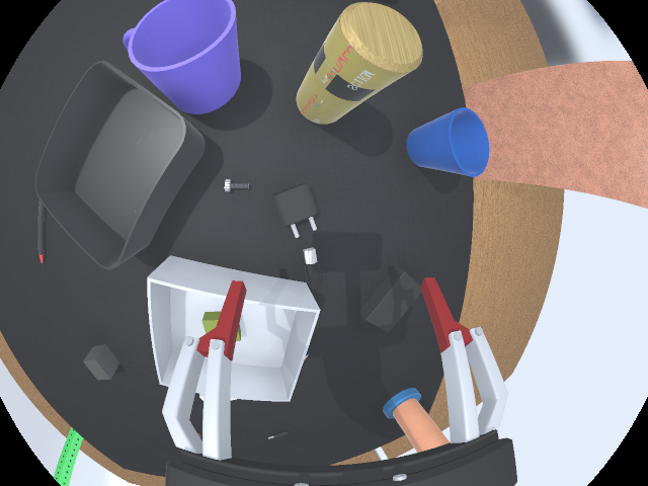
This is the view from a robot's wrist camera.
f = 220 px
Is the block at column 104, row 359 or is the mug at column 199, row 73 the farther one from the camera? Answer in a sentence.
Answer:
Between the block at column 104, row 359 and the mug at column 199, row 73, the more distant from the lens is the block.
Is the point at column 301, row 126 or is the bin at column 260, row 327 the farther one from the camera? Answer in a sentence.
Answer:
Between the point at column 301, row 126 and the bin at column 260, row 327, the more distant from the lens is the bin at column 260, row 327.
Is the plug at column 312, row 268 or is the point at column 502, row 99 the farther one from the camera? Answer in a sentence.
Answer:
Between the plug at column 312, row 268 and the point at column 502, row 99, the more distant from the lens is the point at column 502, row 99.
